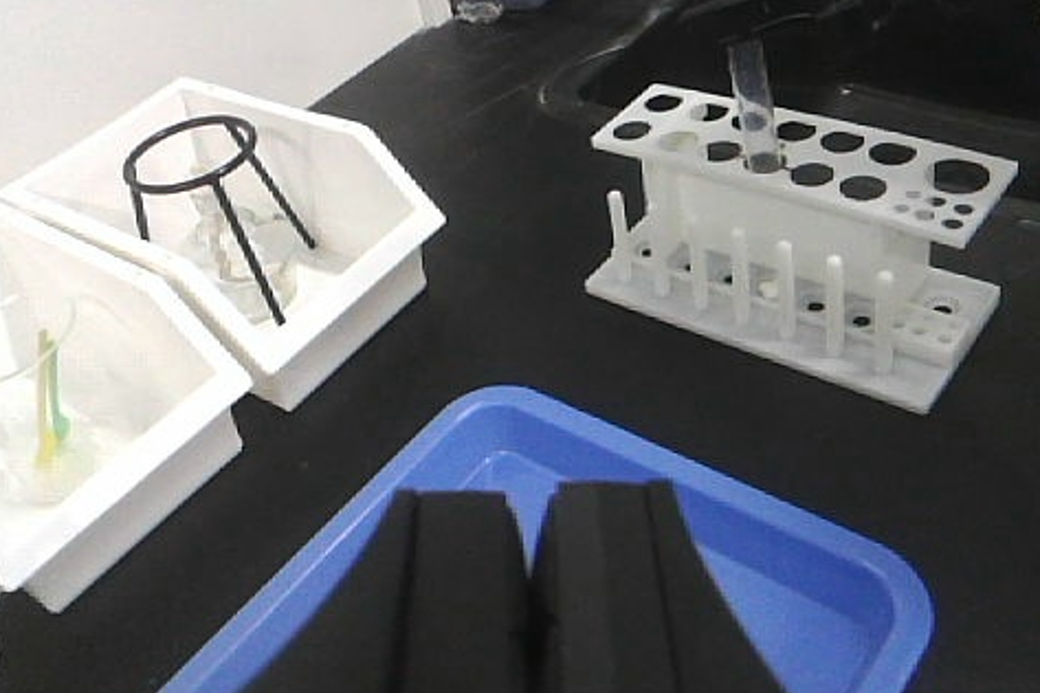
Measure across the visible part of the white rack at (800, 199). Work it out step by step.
True size: about 13.7 cm
Opposite edges: (764, 354), (820, 116)
Size in the image = sqrt((820 - 764)^2 + (354 - 116)^2) = 244 px
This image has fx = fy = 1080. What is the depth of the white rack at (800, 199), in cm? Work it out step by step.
Depth = focal length * true size / size in the image = 1080 * 13.7 / 244 = 60.6 cm
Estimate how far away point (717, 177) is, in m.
0.595
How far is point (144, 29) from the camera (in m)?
0.800
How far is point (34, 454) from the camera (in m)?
0.618
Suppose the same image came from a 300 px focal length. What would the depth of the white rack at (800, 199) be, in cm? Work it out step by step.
Depth = focal length * true size / size in the image = 300 * 13.7 / 244 = 16.8 cm
